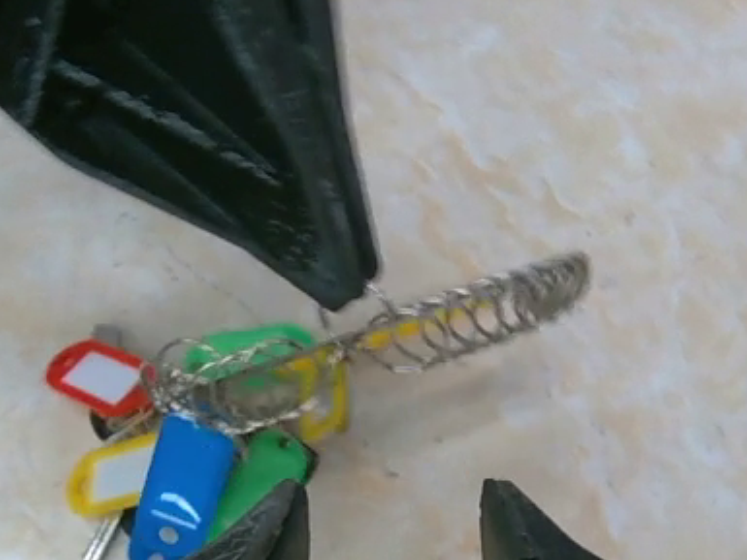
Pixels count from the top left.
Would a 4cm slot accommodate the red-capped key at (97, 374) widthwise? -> Yes
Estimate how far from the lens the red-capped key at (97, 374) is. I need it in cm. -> 24.8cm
